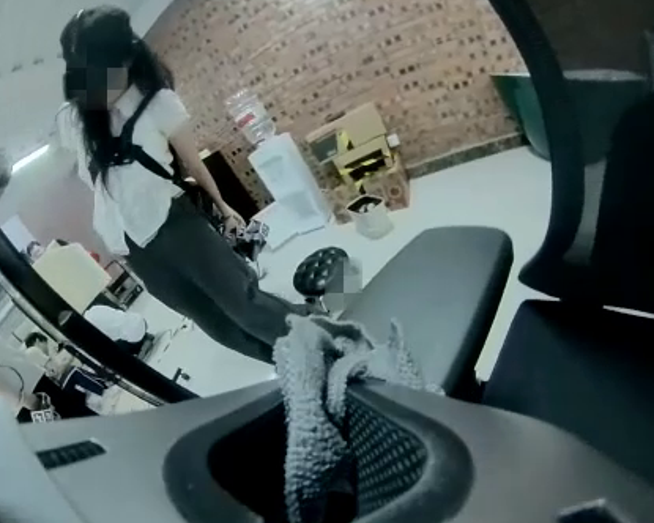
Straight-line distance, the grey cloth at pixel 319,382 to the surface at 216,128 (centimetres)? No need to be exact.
274 centimetres

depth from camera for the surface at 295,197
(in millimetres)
2110 millimetres

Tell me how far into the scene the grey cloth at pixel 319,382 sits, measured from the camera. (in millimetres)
88 millimetres

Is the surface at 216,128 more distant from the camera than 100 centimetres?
Yes

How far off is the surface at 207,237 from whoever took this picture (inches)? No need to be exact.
28 inches

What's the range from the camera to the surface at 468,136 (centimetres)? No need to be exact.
174 centimetres

